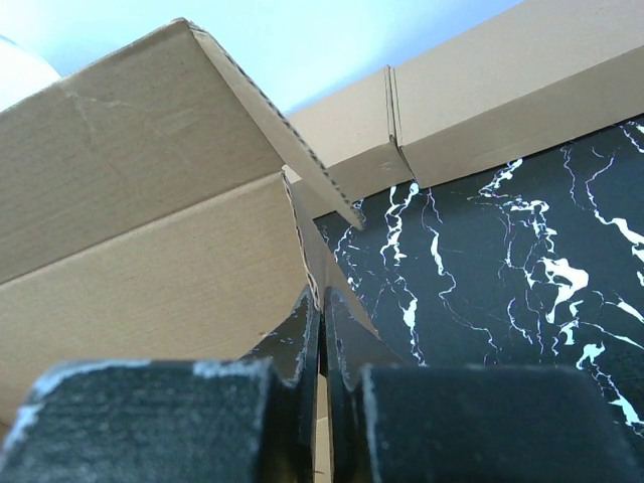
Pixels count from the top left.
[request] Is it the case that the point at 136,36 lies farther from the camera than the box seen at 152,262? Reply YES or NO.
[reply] YES.
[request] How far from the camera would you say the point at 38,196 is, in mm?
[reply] About 153 mm.
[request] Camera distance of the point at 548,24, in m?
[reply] About 0.399 m.
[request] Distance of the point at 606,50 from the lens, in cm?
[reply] About 33.4 cm.
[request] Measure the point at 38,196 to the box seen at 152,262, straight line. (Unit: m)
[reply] About 0.050 m.
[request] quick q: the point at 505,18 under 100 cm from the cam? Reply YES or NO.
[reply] YES.
